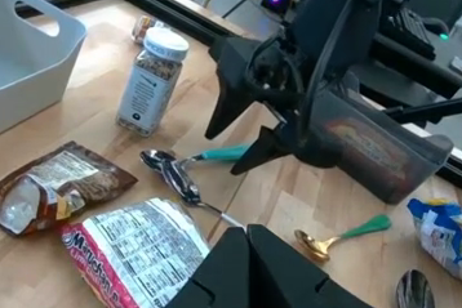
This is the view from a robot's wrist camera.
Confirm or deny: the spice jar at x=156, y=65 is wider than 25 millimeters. yes
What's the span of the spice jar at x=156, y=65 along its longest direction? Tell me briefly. It measures roughly 111 millimeters.
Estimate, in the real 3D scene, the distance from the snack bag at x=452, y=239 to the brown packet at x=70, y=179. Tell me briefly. 392 millimeters or so.
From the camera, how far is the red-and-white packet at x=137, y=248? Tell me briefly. About 280 millimeters from the camera.
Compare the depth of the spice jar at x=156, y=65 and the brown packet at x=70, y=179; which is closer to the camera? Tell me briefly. That would be the brown packet.
